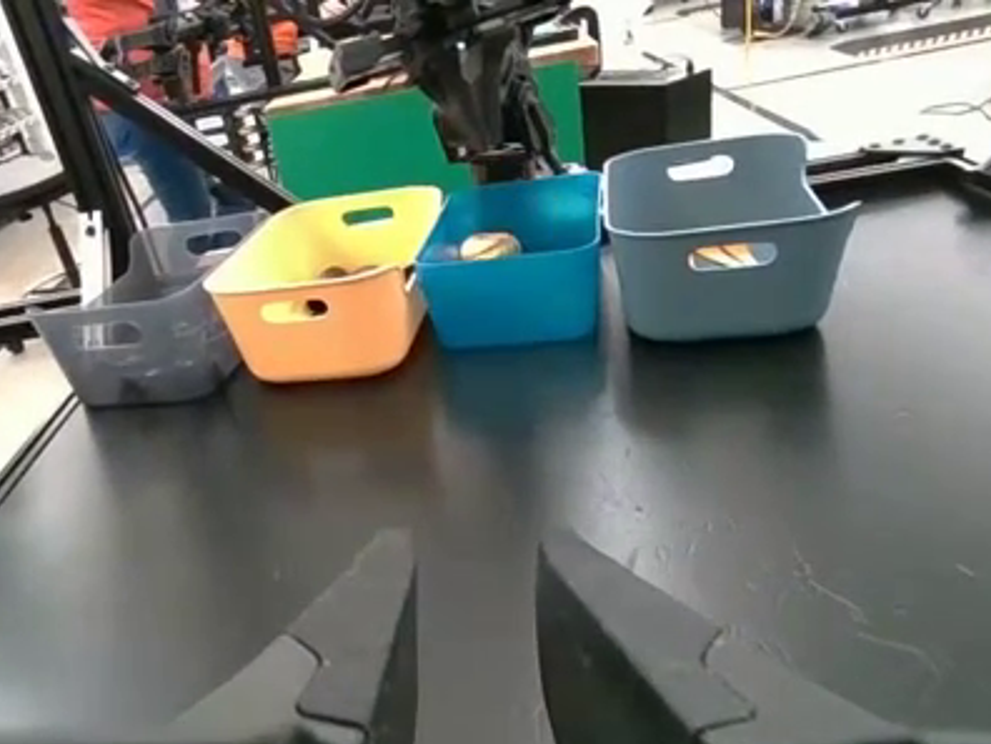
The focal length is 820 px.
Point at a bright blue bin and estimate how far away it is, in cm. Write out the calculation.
Location: (519, 299)
Endpoints: (416, 270), (598, 255)
Size in the image = √((598 − 416)² + (270 − 255)²) = 183 px
Actual size ≈ 11.8 cm
Distance = focal length × actual size ÷ size in the image = 820 × 11.8 ÷ 183 = 52.9 cm
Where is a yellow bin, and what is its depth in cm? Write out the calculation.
Location: (311, 289)
Endpoints: (216, 303), (412, 278)
Size in the image = √((412 − 216)² + (303 − 278)²) = 198 px
Actual size ≈ 13.3 cm
Distance = focal length × actual size ÷ size in the image = 820 × 13.3 ÷ 198 = 55.1 cm
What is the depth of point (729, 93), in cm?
415.1
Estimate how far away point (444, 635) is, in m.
0.34
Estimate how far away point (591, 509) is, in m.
0.40
